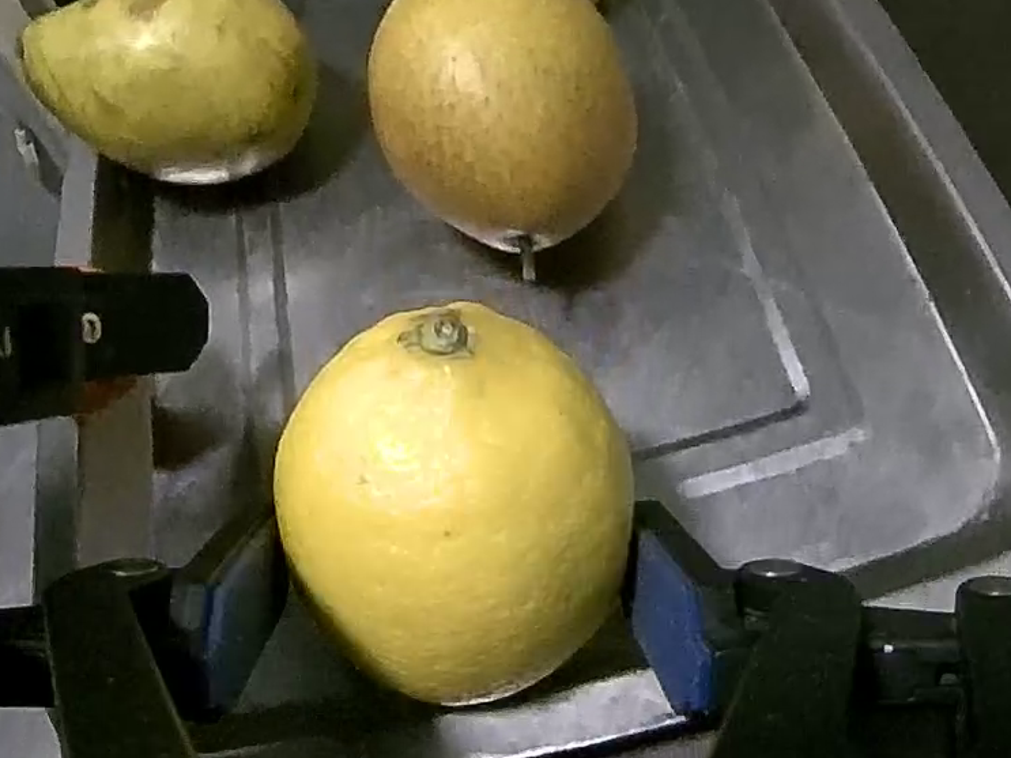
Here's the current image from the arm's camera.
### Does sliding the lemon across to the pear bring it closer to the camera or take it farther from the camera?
Farther

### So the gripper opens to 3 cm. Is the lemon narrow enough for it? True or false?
False

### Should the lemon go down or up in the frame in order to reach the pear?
Up

